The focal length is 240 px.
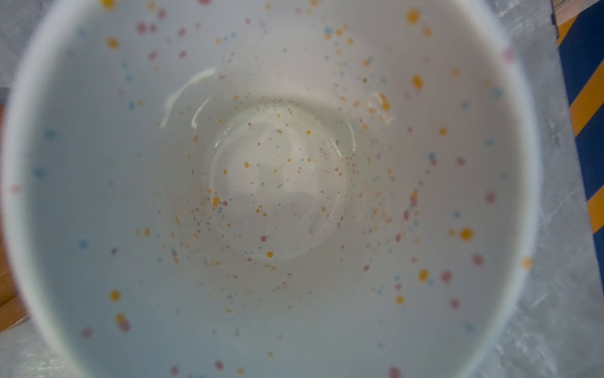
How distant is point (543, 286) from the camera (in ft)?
0.547

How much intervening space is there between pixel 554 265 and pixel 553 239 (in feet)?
0.052

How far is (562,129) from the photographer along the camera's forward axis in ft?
0.599

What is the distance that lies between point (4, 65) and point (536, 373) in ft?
1.170

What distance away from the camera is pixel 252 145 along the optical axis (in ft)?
0.424

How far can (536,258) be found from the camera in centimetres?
16.8

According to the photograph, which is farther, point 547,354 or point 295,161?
point 547,354

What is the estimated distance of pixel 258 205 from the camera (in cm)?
12.9

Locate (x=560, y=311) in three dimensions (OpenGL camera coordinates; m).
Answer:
(0.166, -0.074, -0.167)

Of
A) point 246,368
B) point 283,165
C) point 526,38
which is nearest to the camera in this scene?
point 246,368

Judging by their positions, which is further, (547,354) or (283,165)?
(547,354)

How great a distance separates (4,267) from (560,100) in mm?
349

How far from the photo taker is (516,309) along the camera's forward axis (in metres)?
0.161

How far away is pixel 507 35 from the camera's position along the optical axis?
7.24 inches

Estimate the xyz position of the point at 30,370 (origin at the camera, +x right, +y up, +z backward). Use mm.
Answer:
(-137, -85, -110)

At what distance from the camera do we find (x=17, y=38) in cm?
12.5

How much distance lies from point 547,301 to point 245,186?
20.5 centimetres

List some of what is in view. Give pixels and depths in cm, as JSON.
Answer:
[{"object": "speckled white cup", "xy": [283, 189], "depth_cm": 13.1}]
